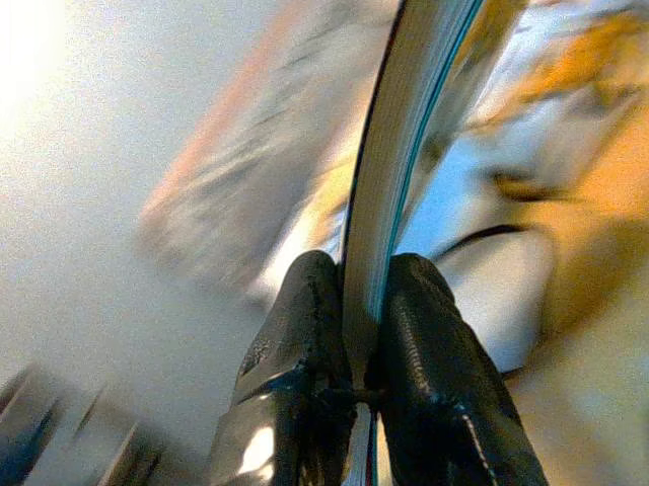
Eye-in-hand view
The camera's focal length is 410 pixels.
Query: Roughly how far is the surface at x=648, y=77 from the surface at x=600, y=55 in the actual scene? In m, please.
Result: 0.048 m
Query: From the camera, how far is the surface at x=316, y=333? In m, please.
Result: 0.065 m
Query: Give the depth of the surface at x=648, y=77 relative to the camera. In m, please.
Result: 0.208 m
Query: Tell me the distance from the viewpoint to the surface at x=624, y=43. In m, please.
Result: 0.234 m
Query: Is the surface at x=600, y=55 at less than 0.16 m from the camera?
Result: no
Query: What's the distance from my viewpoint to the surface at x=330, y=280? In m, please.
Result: 0.079 m
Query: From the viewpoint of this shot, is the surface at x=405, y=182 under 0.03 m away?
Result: no
